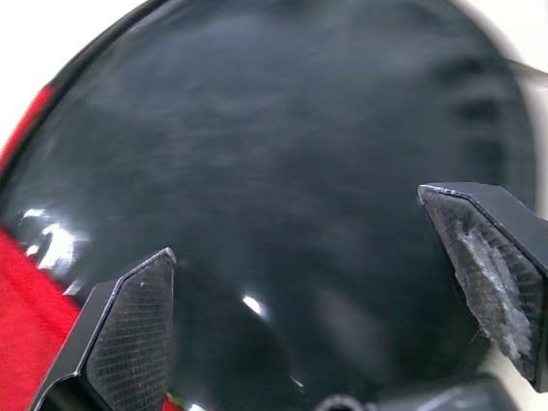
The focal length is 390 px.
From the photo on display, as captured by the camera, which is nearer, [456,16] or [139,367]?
[139,367]

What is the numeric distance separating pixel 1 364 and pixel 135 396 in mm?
78

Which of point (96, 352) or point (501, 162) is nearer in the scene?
point (96, 352)

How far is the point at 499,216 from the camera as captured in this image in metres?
0.067

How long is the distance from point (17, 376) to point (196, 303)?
0.213 feet

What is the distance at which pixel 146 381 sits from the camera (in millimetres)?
71

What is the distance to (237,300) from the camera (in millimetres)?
99

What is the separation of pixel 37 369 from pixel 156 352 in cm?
6.2

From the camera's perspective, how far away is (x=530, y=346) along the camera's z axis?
0.061m

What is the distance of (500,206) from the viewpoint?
0.070 metres

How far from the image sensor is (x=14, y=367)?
11.3 centimetres

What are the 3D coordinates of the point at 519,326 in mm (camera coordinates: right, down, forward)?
(40, 20, 63)

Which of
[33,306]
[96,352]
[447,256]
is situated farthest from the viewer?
[33,306]

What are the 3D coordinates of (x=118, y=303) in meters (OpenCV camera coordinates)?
(-0.029, 0.018, 0.070)

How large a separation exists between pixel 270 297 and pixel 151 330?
0.032 metres

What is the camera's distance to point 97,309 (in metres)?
0.066

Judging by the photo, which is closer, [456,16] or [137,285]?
[137,285]

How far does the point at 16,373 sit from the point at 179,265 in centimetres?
6.3

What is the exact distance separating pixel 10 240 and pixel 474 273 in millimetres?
137

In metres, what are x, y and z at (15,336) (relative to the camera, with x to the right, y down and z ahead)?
(-0.082, 0.042, 0.116)

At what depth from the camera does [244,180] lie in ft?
0.377

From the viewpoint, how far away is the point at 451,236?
0.083 m

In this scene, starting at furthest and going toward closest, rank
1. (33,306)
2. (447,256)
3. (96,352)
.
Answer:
(33,306) → (447,256) → (96,352)
